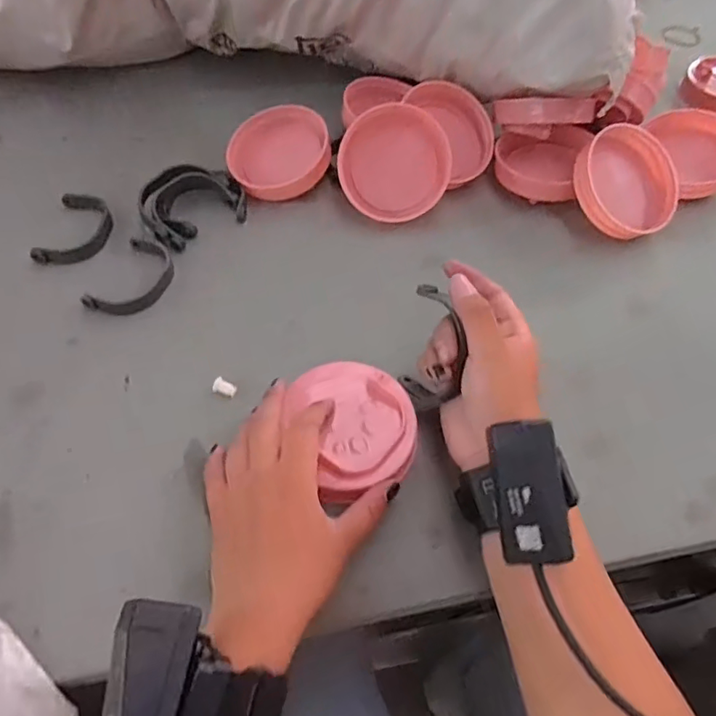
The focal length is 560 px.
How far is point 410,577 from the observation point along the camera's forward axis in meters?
0.340

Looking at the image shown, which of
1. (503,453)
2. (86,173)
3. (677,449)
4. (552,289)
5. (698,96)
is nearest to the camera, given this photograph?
(503,453)

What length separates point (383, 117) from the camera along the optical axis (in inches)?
18.66

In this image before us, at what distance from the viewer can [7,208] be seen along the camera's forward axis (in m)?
0.499

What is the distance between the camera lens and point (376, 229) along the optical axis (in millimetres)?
507

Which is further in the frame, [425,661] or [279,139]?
[425,661]

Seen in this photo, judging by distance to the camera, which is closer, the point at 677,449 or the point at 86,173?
the point at 677,449

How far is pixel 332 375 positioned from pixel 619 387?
8.52 inches

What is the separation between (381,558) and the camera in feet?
1.127

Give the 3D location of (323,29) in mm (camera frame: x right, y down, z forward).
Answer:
(-33, -318, 542)

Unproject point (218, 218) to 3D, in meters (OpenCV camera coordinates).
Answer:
(-0.124, -0.123, 0.495)

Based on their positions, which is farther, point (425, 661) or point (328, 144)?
point (425, 661)

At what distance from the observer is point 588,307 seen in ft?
1.530

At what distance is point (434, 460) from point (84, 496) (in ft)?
0.744

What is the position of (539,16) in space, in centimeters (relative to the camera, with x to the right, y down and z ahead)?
(15.0, -28.3, 46.4)

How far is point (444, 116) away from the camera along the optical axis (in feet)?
1.664

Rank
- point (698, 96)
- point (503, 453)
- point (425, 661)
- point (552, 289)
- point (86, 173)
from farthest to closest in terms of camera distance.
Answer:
point (425, 661)
point (698, 96)
point (86, 173)
point (552, 289)
point (503, 453)

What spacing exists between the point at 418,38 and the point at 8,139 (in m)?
0.418

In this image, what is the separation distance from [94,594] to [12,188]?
0.387m

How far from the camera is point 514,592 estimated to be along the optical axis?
0.305m

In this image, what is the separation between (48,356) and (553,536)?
368 millimetres

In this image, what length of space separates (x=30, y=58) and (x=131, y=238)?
10.25 inches

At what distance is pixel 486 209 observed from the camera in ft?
1.693
